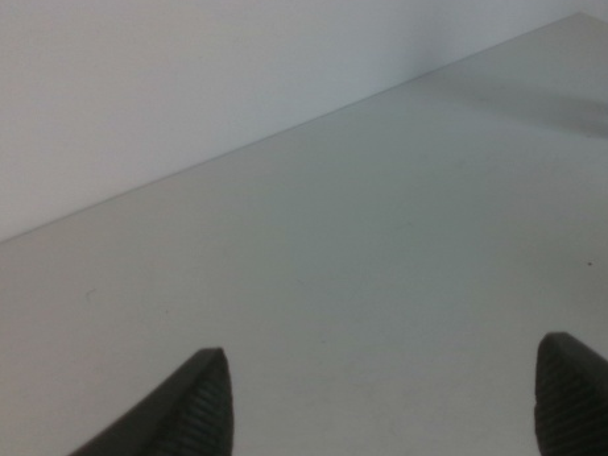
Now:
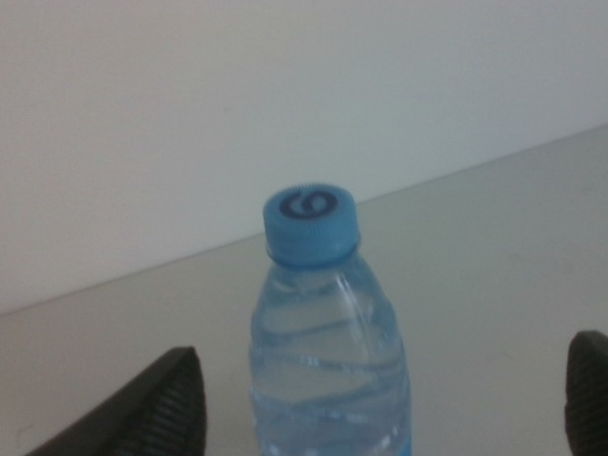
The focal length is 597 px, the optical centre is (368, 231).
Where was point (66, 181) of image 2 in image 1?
[62, 132]
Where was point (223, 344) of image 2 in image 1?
[200, 242]
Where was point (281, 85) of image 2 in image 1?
[217, 38]
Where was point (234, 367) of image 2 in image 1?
[209, 257]
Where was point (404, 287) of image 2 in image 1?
[328, 190]
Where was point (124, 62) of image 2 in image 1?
[93, 37]
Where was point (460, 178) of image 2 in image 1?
[375, 94]
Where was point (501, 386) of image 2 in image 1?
[392, 252]
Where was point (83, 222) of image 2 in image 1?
[79, 161]
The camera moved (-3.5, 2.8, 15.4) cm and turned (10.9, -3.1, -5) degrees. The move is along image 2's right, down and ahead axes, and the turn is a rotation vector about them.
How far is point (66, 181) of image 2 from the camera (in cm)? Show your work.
Same point in image 1: (62, 132)
Lens distortion: small
Without the rotation = (62, 132) rotated by (-10.9, 3.1, 5) degrees = (111, 224)
Disparity in x = 111 - 66 = 45 px
Pixels from centre = 111 - 368 = -257 px
Depth = (focal length * move right - pixels from centre * move ahead) / disparity = (597 * (-3.5) - (-257) * 15.4) / 45 = (-2089.5 - (-3957.8)) / 45 = 1868.3 / 45 = 41.5 cm
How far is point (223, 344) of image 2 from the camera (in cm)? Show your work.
Same point in image 1: (200, 242)
Lens distortion: small
Without the rotation = (200, 242) rotated by (-10.9, 3.1, 5) degrees = (226, 343)
Disparity in x = 226 - 223 = 3 px, too small to triangulate
Depth by eye ~ 38.8 cm
